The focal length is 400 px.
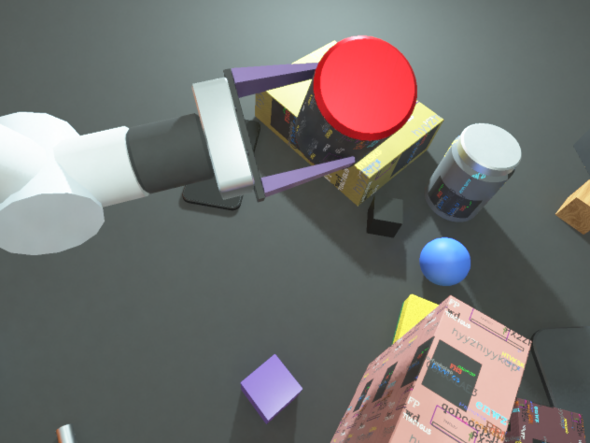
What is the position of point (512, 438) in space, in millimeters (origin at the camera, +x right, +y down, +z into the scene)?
(207, 206, 384)

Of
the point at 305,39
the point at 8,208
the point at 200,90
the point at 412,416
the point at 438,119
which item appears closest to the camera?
the point at 412,416

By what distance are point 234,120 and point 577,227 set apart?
0.513m

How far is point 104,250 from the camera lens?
0.474 meters

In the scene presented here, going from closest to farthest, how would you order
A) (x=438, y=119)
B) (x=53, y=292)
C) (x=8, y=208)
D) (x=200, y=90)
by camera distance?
(x=8, y=208) < (x=200, y=90) < (x=53, y=292) < (x=438, y=119)

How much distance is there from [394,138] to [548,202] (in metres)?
0.253

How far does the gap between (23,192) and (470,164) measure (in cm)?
42.6

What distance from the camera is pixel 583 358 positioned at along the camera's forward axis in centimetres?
45.3

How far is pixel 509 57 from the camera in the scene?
75.1cm

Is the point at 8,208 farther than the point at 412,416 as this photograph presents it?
Yes

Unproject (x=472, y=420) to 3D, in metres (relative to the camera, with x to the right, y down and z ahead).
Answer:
(0.098, 0.109, 0.221)

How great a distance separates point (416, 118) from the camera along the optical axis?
1.810 feet

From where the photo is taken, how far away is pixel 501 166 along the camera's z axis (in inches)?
17.72

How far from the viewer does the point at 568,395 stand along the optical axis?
430mm

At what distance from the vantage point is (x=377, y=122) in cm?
27.3

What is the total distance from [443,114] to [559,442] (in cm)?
47.0

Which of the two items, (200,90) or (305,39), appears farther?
(305,39)

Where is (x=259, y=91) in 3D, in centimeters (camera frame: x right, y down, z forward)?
(-2.9, -10.7, 33.2)

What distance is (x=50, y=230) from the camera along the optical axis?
283mm

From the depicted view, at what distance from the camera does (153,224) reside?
498mm

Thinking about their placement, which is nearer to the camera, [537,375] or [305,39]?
[537,375]

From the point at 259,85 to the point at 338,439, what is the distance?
1.024ft

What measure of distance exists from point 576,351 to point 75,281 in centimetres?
57.0
